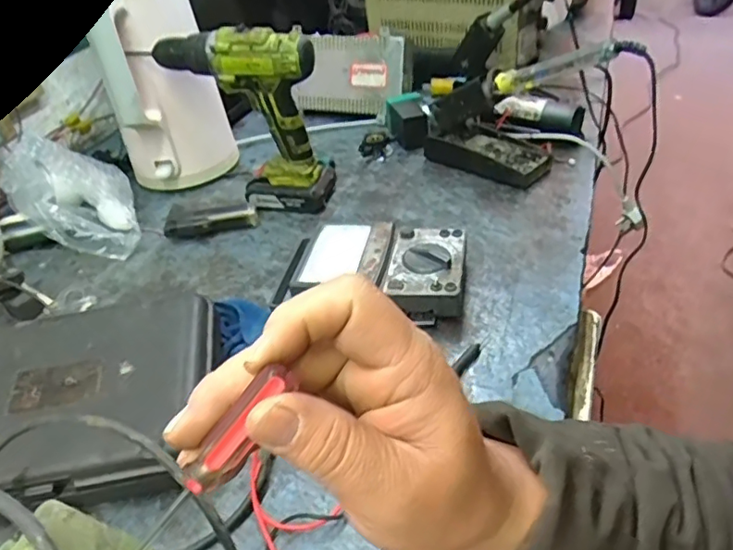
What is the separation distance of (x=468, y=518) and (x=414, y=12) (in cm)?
103.7

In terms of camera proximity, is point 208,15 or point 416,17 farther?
point 208,15

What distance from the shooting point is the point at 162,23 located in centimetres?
72.1

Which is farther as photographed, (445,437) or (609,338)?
(609,338)

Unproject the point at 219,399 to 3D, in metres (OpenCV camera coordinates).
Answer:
(-0.053, 0.045, 0.210)

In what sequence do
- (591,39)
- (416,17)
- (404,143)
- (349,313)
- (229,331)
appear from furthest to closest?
(591,39), (416,17), (404,143), (229,331), (349,313)

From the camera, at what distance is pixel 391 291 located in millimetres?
552

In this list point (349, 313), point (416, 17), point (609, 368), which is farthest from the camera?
point (609, 368)

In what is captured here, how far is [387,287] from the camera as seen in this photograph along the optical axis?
0.555 meters

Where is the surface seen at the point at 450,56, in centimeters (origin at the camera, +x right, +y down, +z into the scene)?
(13.9, -36.2, 96.1)

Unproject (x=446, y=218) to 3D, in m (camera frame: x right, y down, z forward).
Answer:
(0.097, -0.069, 0.702)

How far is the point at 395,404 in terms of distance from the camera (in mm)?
214

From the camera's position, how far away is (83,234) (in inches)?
27.08

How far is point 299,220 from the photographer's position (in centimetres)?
73.2

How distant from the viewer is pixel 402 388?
0.212 meters

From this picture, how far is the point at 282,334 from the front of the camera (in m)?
0.204

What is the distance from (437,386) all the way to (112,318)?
0.365m

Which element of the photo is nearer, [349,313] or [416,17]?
[349,313]

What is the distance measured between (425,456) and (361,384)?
0.116 feet

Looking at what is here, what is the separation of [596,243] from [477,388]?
134.3cm

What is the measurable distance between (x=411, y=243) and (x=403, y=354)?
38.8 cm

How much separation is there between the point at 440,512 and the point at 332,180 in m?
0.593

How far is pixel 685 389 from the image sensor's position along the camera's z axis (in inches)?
57.09
